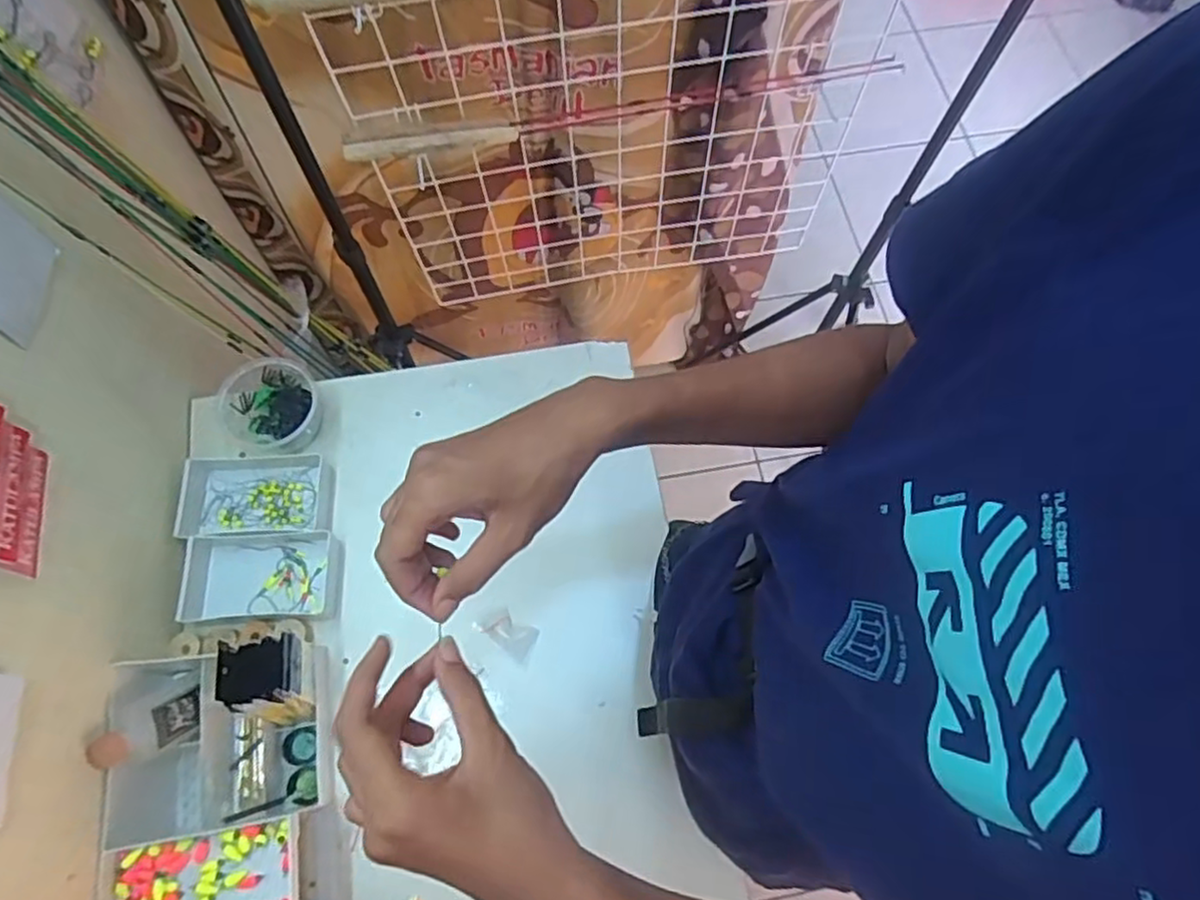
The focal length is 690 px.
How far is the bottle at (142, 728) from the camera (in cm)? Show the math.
Edge pixels: (84, 751), (200, 710)
True size ≈ 10.3 cm
Size in pixels = √((200 − 84)² + (751 − 710)²) = 123 px
Distance from the camera = focal length × true size ÷ size in pixels = 690 × 10.3 ÷ 123 = 57.8 cm
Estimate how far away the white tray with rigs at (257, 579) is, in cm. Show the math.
Edge pixels: (181, 579), (341, 574)
True size ≈ 16.0 cm
Size in pixels = √((341 − 181)² + (579 − 574)²) = 160 px
Distance from the camera = focal length × true size ÷ size in pixels = 690 × 16.0 ÷ 160 = 69.0 cm
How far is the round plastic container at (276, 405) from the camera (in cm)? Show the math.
Edge pixels: (218, 404), (321, 404)
True size ≈ 11.1 cm
Size in pixels = 321 − 218 = 103 px
Distance from the camera = focal length × true size ÷ size in pixels = 690 × 11.1 ÷ 103 = 74.4 cm
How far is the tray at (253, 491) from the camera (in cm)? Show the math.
Edge pixels: (179, 499), (333, 492)
True size ≈ 16.1 cm
Size in pixels = √((333 − 179)² + (499 − 492)²) = 154 px
Distance from the camera = focal length × true size ÷ size in pixels = 690 × 16.1 ÷ 154 = 72.1 cm
